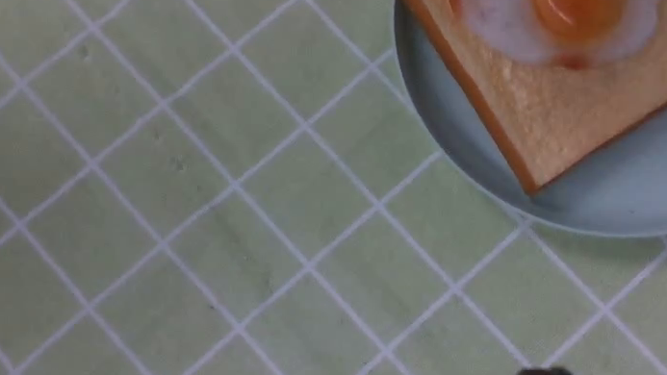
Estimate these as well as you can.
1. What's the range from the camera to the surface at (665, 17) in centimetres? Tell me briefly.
Relative to the camera, the surface at (665, 17) sits at a depth of 34.9 centimeters.
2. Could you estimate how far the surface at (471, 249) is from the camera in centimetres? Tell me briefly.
From the lens, the surface at (471, 249) is about 36.2 centimeters away.
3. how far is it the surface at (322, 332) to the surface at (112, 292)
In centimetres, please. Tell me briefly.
From the surface at (322, 332) to the surface at (112, 292) it is 9.0 centimeters.
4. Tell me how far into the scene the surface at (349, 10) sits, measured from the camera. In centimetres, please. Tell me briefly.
In this image, the depth of the surface at (349, 10) is roughly 39.2 centimeters.
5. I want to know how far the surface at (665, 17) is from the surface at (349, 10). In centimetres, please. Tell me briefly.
The straight-line distance between the surface at (665, 17) and the surface at (349, 10) is 13.4 centimeters.
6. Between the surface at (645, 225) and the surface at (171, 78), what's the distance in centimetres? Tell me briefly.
The distance separating the surface at (645, 225) and the surface at (171, 78) is roughly 21.2 centimeters.
